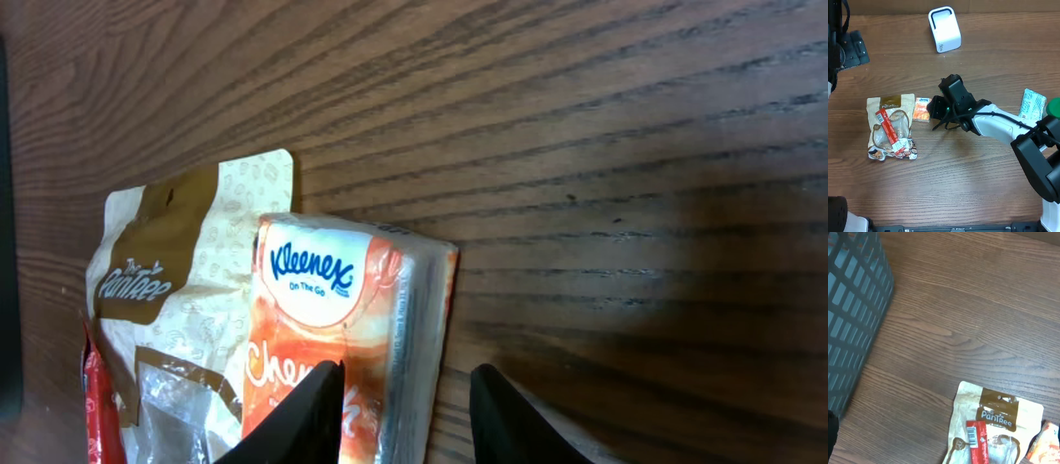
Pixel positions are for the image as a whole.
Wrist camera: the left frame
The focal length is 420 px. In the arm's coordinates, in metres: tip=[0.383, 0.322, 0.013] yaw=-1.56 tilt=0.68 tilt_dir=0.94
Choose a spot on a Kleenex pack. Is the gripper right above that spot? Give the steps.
Kleenex pack: pixel (340, 303)
Spot straight below the gripper: (418, 377)
Error right in the picture: about -0.019 m
Error up in the picture: about 0.016 m
Picture right, in the arm's axes = (cos(yaw), sin(yaw)) = (cos(-1.56), sin(-1.56)) = (0.011, -1.000)
Picture up, in the arm's axes = (-sin(yaw), cos(yaw)) = (1.000, 0.011)
Move = error right * picture right + error up * picture up = -0.019 * (0.011, -1.000) + 0.016 * (1.000, 0.011) = (0.016, 0.019) m
Goal = tip + move = (0.383, 0.322) + (0.016, 0.019) = (0.399, 0.341) m
Length of the move = sqrt(0.016^2 + 0.019^2) = 0.025 m
Lined up (within 0.02 m)? 0.025 >= 0.02, so no
